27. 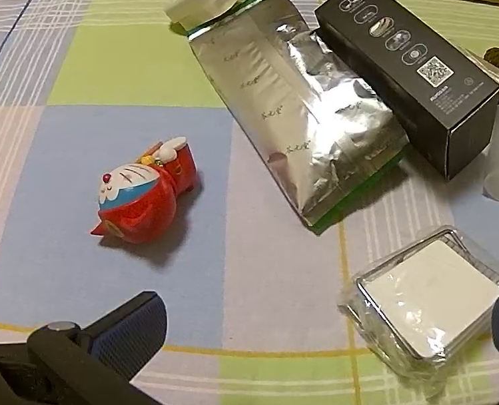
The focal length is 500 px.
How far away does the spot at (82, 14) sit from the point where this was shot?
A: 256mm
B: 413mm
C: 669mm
B
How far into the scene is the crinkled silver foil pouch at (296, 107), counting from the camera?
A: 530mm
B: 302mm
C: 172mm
B
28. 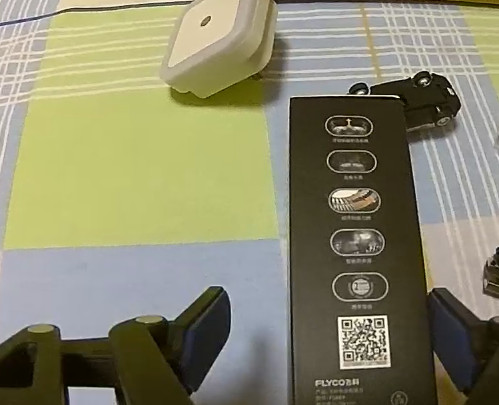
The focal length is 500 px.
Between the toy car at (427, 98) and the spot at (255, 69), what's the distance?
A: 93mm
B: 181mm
A
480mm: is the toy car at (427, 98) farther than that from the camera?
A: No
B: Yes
A
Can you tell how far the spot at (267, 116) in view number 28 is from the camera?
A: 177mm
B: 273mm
B
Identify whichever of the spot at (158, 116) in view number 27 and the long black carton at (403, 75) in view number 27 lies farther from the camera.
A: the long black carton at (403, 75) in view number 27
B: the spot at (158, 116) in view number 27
B
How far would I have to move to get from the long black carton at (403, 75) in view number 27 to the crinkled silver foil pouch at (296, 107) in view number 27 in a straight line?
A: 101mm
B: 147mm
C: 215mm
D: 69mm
D
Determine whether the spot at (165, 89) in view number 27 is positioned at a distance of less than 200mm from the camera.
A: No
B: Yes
A
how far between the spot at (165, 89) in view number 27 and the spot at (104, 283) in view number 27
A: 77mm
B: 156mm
B
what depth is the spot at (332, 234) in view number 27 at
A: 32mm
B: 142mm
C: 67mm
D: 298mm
D
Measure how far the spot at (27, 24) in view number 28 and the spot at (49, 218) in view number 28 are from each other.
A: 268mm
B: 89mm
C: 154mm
C
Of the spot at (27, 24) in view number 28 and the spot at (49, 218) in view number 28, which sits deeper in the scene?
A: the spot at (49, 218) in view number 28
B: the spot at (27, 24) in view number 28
B
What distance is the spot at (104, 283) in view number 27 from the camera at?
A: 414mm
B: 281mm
B
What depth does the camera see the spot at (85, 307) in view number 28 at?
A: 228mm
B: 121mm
A
